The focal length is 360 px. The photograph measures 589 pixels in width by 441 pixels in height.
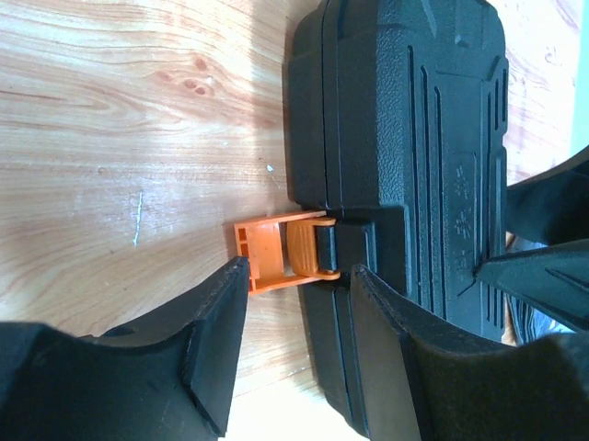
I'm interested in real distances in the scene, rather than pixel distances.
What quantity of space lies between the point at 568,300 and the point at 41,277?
253 mm

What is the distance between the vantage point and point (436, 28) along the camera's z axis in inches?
7.04

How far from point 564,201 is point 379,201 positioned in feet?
0.636

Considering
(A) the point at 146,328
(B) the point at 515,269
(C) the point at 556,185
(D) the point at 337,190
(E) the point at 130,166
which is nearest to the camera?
(A) the point at 146,328

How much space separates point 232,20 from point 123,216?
0.102 metres

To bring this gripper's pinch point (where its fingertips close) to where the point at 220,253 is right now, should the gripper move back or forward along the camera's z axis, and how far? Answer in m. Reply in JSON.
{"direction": "forward", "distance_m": 0.023}

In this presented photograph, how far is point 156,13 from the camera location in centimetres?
14.3

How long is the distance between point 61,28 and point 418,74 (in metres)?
0.146

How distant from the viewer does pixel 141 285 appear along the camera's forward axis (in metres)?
0.148

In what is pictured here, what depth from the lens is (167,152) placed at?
150 millimetres

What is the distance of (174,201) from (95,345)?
118mm

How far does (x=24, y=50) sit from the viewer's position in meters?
0.116

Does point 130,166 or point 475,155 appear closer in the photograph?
point 130,166

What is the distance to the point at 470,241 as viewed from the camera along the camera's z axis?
21.0 centimetres

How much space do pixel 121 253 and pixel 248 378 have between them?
95 mm

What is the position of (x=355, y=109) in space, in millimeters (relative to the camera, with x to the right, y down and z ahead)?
(25, -52, 164)

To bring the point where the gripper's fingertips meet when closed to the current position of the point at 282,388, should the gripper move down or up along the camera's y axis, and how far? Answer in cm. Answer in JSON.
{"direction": "down", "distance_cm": 7.7}

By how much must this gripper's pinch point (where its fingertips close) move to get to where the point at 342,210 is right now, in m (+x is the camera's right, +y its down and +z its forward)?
(0.022, -0.025, 0.027)

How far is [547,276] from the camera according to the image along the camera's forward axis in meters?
0.196

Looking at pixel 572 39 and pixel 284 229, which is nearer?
pixel 284 229

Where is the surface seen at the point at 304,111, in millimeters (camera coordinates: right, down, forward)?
(2, -56, 180)

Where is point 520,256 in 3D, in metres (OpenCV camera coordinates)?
(0.123, 0.019, 0.199)

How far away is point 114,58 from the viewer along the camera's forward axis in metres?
0.134

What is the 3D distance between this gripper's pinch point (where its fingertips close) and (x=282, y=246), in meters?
0.042

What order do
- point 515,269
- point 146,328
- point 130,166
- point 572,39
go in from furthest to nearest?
1. point 572,39
2. point 515,269
3. point 130,166
4. point 146,328

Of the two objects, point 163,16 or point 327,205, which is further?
point 327,205

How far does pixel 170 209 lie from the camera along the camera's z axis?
15.4 cm
